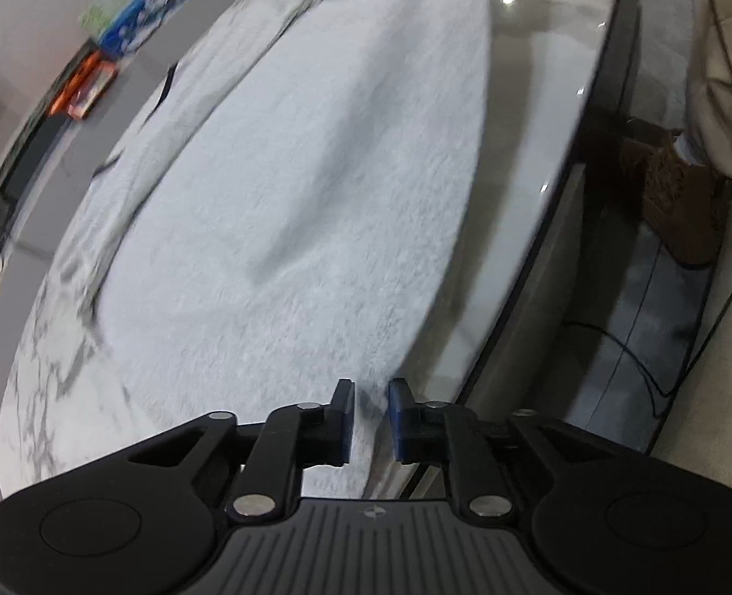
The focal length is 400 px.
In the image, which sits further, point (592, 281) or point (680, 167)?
point (592, 281)

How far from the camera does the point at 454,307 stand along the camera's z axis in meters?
0.19

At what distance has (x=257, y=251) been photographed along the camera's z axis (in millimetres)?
248

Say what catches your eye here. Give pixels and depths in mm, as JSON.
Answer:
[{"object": "white cloth", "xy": [285, 176], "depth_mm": 267}]

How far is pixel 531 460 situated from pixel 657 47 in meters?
0.89

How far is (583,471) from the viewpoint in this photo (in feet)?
0.21

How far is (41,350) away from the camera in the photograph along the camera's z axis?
387mm

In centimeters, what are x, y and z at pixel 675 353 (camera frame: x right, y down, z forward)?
(44.0, 8.1, 44.9)

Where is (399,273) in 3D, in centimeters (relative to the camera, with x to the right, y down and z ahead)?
(1.5, -1.0, 17.7)

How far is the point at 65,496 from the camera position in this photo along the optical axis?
51 millimetres

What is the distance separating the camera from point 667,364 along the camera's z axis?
450mm

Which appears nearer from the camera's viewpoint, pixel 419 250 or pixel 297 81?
pixel 419 250

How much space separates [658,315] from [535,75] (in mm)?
442

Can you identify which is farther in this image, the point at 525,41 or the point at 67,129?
the point at 67,129

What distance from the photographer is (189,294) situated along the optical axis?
269 mm

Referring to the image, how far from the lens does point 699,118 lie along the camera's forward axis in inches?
9.74

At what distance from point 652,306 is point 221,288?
1.851 feet

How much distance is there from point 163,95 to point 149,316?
1.227 ft
